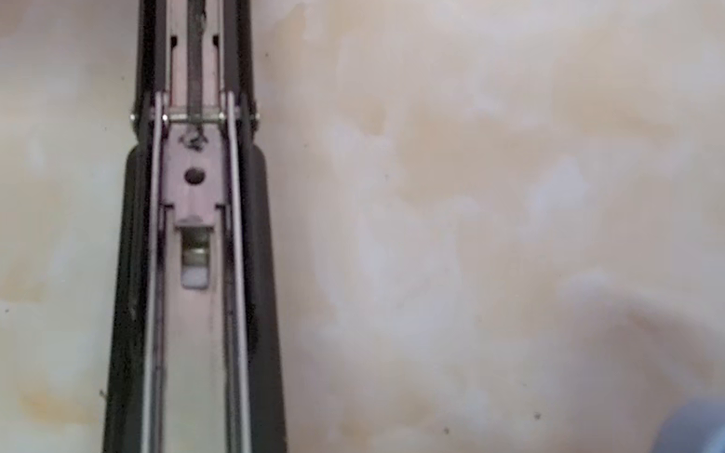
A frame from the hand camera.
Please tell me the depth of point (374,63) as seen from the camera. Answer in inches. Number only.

6.4

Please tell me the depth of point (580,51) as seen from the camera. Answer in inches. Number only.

6.9

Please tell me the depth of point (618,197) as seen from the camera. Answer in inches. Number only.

6.3

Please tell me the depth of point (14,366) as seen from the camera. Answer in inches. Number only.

4.7

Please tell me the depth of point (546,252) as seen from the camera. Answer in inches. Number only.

6.0

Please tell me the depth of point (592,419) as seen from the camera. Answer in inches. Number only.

5.5

